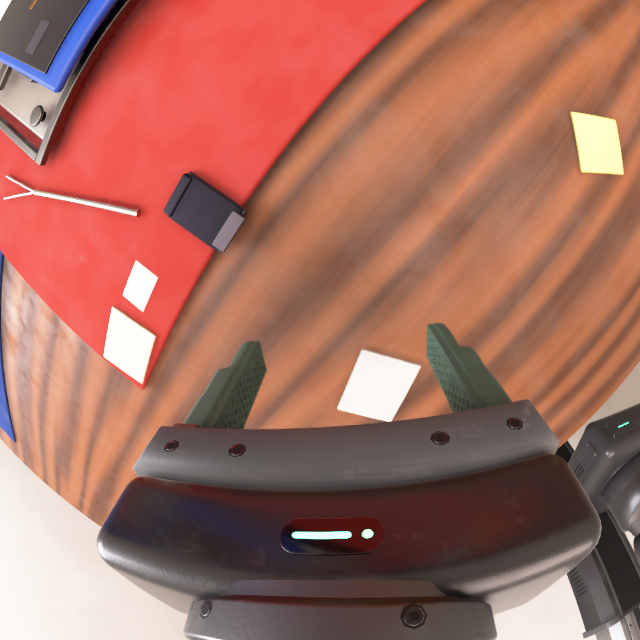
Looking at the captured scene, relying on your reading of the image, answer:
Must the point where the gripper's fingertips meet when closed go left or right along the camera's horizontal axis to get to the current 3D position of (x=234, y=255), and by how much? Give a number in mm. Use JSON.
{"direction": "left", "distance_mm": 72}

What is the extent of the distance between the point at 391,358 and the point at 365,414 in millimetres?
56

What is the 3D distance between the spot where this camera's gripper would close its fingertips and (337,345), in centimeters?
5.6

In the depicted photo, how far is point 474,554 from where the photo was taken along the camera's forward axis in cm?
3.5

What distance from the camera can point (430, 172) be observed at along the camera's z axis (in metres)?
0.17

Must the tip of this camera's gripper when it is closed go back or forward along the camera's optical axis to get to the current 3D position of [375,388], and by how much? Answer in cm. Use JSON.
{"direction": "forward", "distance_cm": 6.5}

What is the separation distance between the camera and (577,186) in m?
0.15

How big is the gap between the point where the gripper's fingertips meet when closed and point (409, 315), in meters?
0.07

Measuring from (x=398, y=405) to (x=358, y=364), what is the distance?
2.08 inches

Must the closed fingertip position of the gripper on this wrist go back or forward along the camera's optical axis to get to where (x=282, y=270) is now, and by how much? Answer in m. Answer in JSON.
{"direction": "forward", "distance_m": 0.036}

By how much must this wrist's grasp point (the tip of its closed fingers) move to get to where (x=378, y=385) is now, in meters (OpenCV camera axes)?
(0.032, 0.035, 0.064)

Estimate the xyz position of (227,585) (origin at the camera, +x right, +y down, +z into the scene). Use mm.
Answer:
(-16, 47, 36)

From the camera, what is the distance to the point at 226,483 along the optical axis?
0.06 meters

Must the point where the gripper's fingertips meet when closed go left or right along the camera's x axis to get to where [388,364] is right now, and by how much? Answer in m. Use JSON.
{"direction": "right", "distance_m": 0.038}

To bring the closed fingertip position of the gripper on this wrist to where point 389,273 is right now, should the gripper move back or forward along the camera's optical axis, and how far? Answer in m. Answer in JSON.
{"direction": "forward", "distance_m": 0.032}

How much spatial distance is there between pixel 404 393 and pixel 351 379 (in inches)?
1.78

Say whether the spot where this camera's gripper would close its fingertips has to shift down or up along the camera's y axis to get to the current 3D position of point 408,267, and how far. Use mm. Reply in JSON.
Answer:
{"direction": "up", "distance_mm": 51}

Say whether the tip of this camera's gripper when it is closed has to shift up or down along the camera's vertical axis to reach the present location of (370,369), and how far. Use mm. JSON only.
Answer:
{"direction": "down", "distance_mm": 21}

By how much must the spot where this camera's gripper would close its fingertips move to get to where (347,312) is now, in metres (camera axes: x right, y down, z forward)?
(0.006, -0.021, 0.045)

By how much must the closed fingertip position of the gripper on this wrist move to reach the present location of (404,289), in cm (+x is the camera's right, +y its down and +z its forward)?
(4.4, -3.6, 3.6)
